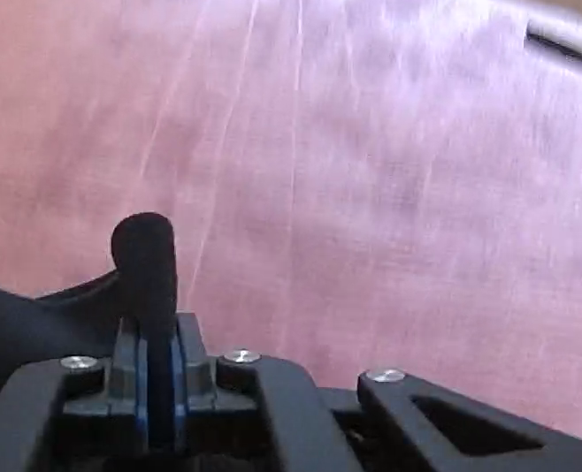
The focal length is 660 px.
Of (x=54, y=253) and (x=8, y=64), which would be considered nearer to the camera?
(x=54, y=253)

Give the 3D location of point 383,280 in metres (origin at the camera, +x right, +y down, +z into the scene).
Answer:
(0.074, 0.036, 0.517)

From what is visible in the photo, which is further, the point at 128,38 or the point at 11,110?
the point at 128,38

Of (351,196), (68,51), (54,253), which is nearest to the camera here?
(54,253)

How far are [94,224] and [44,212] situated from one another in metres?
0.044

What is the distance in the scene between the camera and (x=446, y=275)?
53.2 cm

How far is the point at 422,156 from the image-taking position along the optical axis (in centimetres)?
66.7

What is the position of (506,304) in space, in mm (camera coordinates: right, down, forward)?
(179, 59, 519)

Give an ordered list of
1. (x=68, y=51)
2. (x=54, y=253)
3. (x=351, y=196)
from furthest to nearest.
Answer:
(x=68, y=51)
(x=351, y=196)
(x=54, y=253)

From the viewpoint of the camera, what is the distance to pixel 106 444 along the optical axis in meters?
0.089

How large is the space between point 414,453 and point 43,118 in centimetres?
60.9

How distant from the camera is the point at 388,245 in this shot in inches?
21.68

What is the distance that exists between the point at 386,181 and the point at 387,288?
5.80 inches

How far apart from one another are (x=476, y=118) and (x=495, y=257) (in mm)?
259

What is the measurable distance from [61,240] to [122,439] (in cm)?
42.4

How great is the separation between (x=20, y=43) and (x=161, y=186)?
1.098 feet

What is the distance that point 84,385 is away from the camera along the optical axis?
92 millimetres

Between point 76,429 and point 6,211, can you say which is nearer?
point 76,429

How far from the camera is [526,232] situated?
1.965ft

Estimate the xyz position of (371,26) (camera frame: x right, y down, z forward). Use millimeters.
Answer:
(126, -304, 932)

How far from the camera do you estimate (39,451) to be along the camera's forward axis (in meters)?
0.070

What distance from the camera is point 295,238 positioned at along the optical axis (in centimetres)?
53.9

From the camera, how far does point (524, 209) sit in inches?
24.67
